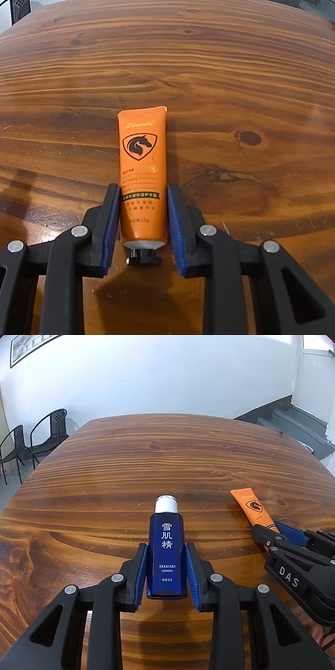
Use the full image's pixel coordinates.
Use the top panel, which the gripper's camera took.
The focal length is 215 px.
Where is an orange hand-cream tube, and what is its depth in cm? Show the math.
Location: (143, 173)
Edges: (120, 186), (167, 186)
Size in pixels = 167 − 120 = 47 px
Physical size ≈ 2.6 cm
Depth = focal length × physical size / size in pixels = 215 × 2.6 / 47 = 11.9 cm
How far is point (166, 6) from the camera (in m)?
0.378
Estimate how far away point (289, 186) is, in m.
0.124
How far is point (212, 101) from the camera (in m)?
0.185
